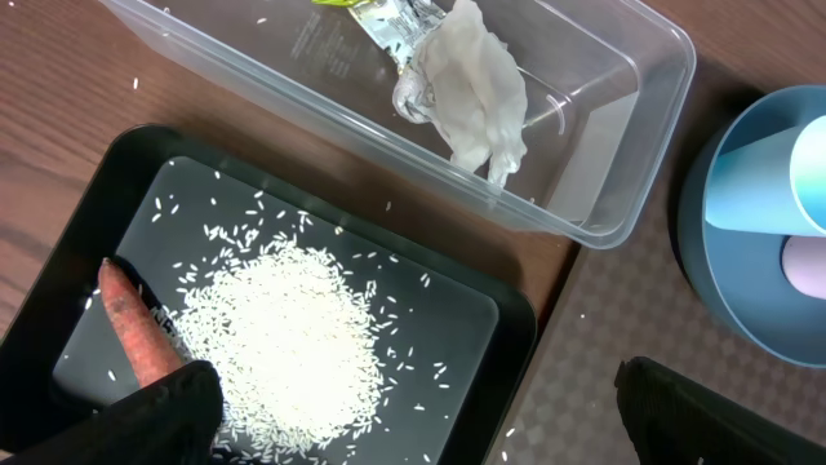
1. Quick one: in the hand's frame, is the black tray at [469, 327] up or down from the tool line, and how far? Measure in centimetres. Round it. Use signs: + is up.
-12
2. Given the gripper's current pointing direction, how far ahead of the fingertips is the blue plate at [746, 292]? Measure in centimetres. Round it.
21
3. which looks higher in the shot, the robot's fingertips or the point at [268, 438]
The robot's fingertips.
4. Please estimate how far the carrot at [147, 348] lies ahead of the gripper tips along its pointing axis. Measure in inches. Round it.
5
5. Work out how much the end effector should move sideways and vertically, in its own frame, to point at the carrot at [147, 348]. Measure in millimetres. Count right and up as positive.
[-156, -94]
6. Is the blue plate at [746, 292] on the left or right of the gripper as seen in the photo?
right
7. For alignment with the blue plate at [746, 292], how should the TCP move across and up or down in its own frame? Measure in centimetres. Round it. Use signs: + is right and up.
[27, -12]
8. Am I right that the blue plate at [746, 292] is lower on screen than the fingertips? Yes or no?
No.
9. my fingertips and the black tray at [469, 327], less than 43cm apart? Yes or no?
Yes.
